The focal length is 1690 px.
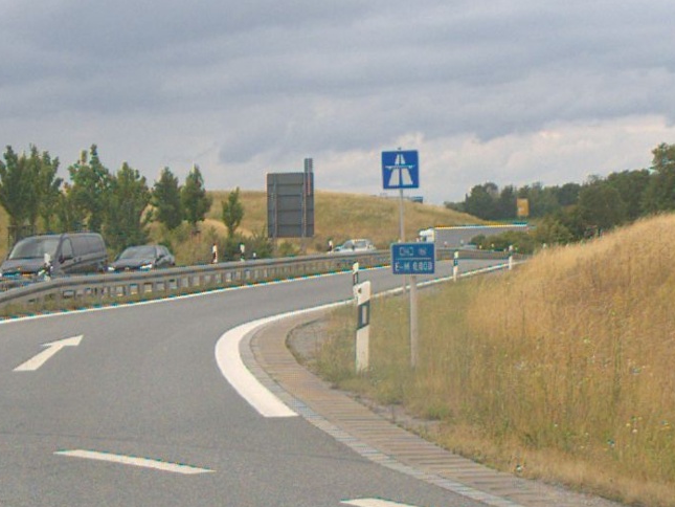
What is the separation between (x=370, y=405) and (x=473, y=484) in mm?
4701

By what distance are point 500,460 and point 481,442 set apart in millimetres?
741

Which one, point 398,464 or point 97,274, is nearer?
point 398,464

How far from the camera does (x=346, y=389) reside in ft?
54.7

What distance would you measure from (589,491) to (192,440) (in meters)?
3.58

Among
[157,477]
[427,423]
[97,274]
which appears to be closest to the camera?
[157,477]

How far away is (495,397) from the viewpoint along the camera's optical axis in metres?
15.0

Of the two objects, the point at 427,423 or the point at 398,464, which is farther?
the point at 427,423

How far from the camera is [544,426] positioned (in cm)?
1259

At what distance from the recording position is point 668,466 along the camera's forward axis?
34.4 feet

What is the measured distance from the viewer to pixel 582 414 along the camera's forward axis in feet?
41.7

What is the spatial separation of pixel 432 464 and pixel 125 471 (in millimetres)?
2027

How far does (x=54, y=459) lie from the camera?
11413mm

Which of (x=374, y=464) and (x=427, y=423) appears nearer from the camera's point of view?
(x=374, y=464)

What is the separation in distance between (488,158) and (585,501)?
9637mm

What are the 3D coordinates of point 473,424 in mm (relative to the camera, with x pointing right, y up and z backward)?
(1044, -1259, -13187)

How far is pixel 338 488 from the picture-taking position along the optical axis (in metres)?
10.1

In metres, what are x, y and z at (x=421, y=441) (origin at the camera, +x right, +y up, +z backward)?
(0.61, -1.31, -12.50)

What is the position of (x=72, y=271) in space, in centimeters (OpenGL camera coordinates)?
(-703, -47, -4445)

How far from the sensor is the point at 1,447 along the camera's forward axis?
1209 centimetres

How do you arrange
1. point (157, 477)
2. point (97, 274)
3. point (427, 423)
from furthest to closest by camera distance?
point (97, 274) → point (427, 423) → point (157, 477)

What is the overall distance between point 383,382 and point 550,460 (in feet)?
17.4

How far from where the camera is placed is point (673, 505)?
923 cm
